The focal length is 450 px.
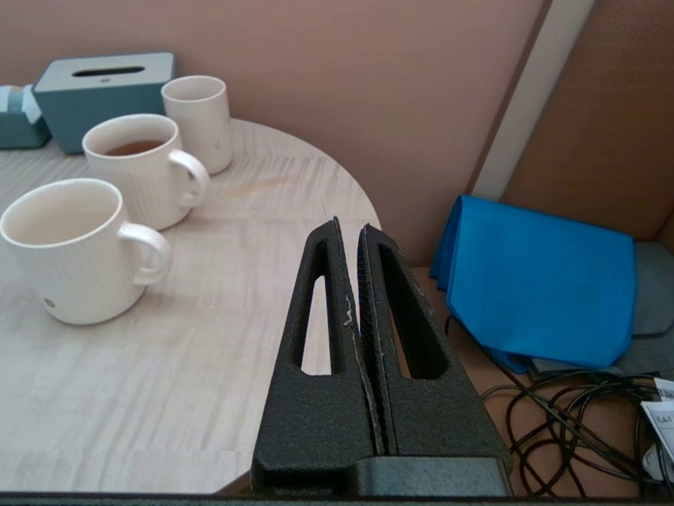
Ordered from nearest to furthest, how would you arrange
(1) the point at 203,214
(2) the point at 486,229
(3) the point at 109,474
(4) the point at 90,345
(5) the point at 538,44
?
(3) the point at 109,474
(4) the point at 90,345
(1) the point at 203,214
(5) the point at 538,44
(2) the point at 486,229

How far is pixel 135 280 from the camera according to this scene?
39.1cm

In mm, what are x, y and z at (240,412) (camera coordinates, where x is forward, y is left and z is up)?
(333, 73, -119)

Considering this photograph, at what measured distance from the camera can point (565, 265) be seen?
739 mm

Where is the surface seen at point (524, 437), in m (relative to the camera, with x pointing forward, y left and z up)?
(0.642, -0.265, -0.261)

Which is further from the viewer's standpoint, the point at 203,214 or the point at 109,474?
the point at 203,214

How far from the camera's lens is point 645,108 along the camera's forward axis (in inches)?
26.29

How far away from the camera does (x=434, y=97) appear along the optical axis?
2.417 feet

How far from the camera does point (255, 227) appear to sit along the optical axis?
50.0 cm

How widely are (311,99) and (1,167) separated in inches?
17.87

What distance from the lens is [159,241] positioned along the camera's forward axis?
0.371m

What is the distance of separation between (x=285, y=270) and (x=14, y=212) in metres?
0.238

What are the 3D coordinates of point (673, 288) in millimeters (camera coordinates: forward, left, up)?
(766, -562, -59)

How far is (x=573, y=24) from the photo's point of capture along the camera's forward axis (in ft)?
2.079

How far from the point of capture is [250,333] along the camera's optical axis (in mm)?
387

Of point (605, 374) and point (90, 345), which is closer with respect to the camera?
point (90, 345)

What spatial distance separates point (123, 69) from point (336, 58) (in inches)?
12.03

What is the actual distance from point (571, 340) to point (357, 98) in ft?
1.674

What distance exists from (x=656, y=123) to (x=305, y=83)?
1.742 ft

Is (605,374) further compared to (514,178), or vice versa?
(514,178)

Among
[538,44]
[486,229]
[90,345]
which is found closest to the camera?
[90,345]

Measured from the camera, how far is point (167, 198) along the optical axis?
0.470m

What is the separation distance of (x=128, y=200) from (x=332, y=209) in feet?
0.725
